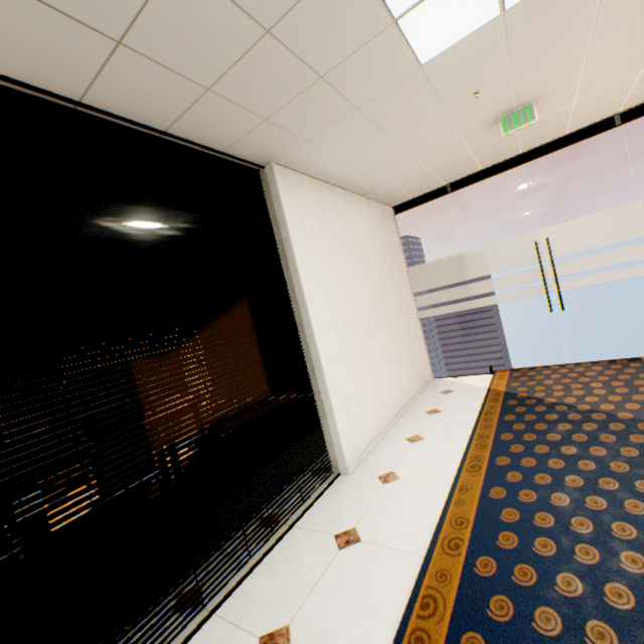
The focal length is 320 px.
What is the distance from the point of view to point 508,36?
2.11m

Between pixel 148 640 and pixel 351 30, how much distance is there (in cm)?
342

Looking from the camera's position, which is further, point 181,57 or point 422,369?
point 422,369

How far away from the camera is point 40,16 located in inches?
52.2

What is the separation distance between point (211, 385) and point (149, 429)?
48 cm

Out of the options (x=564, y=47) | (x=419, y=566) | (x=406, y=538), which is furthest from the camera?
(x=564, y=47)

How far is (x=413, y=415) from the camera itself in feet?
13.5

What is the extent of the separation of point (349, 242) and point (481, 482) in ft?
9.21

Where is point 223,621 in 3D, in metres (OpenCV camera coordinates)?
(-0.55, 1.67, 1.80)

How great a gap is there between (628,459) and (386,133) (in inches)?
126

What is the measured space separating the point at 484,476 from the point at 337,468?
128 centimetres

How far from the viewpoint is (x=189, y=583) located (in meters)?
1.87

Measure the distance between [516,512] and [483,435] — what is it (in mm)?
1148

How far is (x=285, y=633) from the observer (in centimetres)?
164

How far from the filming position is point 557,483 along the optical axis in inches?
87.5

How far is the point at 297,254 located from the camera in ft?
9.95

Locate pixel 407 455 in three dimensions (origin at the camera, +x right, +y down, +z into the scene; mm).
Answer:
(828, 1299, 3137)

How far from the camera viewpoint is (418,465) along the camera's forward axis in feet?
9.54

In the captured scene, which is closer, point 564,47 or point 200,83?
point 200,83

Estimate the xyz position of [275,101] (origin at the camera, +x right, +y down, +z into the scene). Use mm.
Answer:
(-315, -1488, 2170)

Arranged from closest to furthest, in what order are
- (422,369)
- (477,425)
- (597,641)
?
(597,641) → (477,425) → (422,369)

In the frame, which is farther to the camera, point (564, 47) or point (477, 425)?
point (477, 425)

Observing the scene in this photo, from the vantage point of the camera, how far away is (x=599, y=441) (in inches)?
102
